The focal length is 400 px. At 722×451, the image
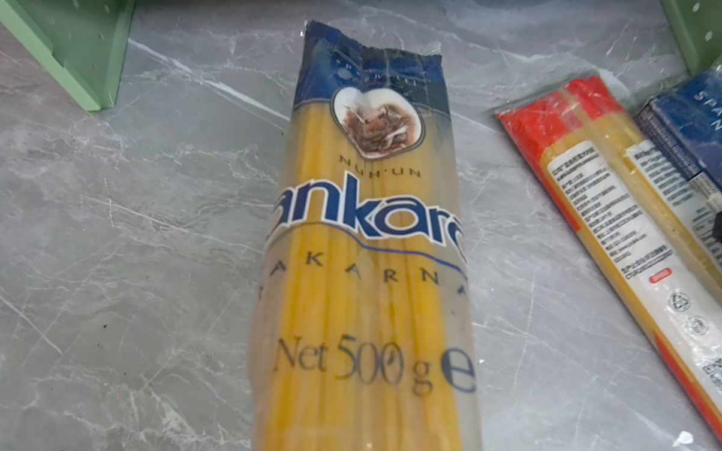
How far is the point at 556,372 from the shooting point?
0.255 m

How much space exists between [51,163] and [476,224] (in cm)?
33.1

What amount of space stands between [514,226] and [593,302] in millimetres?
72

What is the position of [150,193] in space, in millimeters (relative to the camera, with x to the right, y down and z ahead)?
(-159, -21, 311)

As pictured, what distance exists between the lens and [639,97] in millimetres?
337

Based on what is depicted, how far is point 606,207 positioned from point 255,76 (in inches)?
11.31

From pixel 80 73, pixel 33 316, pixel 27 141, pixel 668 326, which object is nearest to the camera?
pixel 668 326

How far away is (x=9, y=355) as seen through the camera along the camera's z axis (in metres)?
0.266

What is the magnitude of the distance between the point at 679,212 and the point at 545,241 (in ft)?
0.269

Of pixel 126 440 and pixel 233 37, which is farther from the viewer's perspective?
pixel 233 37

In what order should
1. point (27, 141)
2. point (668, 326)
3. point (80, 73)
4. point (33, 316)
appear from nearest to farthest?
point (668, 326) < point (33, 316) < point (80, 73) < point (27, 141)

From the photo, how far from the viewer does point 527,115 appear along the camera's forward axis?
302 mm

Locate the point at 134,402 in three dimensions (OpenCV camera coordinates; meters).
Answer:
(-0.144, 0.106, 0.253)

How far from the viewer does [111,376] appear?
0.260m

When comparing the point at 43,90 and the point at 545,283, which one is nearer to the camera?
the point at 545,283

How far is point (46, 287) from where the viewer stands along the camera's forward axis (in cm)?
28.4

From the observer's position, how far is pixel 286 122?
13.11 inches

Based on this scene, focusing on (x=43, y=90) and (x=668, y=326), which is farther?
(x=43, y=90)

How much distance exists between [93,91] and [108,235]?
106mm

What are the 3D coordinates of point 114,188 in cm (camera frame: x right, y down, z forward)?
(-18.8, -2.5, 31.3)

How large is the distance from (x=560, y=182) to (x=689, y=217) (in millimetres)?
80

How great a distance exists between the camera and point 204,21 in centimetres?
37.7

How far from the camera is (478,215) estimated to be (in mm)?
298
